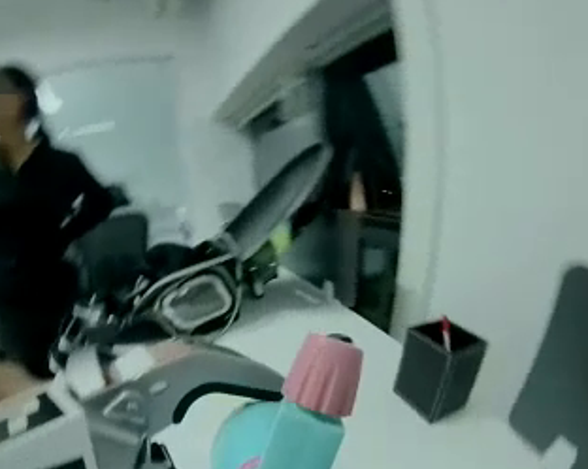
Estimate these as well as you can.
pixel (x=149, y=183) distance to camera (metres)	2.4
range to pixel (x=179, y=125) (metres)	2.4
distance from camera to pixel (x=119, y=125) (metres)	2.2
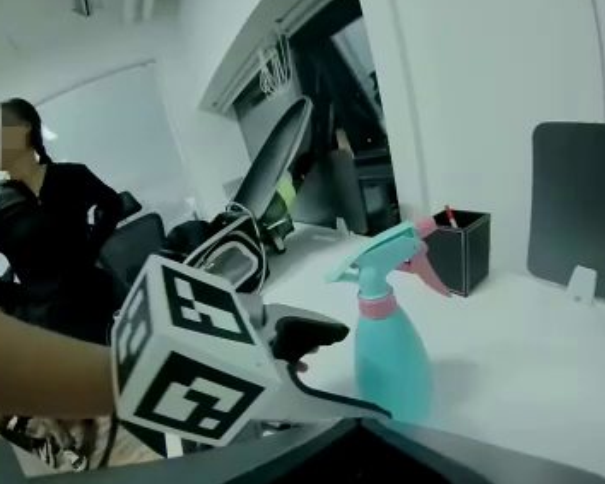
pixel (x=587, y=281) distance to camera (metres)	0.2
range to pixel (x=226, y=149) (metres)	2.5
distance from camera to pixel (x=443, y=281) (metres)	0.4
